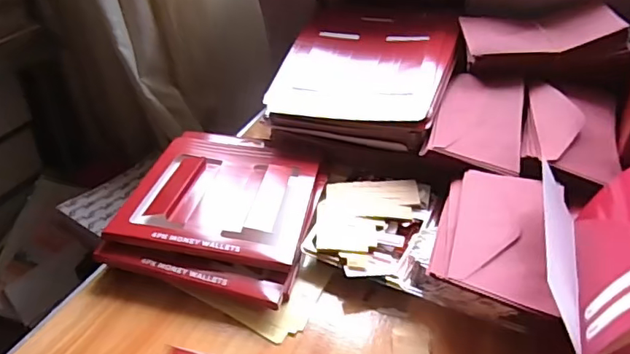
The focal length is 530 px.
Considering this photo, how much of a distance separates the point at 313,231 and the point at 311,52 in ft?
0.976

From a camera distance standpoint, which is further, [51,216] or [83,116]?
[83,116]

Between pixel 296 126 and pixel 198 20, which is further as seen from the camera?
pixel 198 20

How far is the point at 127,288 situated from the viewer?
0.521 meters

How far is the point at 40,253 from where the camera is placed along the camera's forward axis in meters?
1.124

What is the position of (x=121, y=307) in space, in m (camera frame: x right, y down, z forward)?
(-0.189, 0.128, 0.507)

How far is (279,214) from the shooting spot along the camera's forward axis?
0.558 m

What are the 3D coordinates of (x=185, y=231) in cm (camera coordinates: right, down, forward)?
(-13.1, 5.6, 53.0)

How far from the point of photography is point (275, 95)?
26.92 inches

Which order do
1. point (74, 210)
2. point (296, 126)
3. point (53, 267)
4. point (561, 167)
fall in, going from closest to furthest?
point (561, 167) → point (296, 126) → point (74, 210) → point (53, 267)

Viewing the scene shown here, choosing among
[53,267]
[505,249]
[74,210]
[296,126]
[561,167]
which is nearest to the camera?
[505,249]

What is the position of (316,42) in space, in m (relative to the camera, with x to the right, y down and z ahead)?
(0.002, -0.193, 0.758)

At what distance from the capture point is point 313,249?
54.2 centimetres

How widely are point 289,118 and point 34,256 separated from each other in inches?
30.54

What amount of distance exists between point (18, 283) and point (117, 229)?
2.442ft

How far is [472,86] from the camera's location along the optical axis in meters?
0.680

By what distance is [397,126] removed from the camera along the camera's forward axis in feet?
2.087

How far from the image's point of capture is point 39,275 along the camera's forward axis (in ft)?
3.659

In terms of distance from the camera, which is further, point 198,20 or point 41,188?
point 41,188

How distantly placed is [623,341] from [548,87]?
37.5 centimetres

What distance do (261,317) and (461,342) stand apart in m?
0.181

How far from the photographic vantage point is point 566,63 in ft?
2.236

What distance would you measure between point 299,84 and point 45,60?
75.0 centimetres
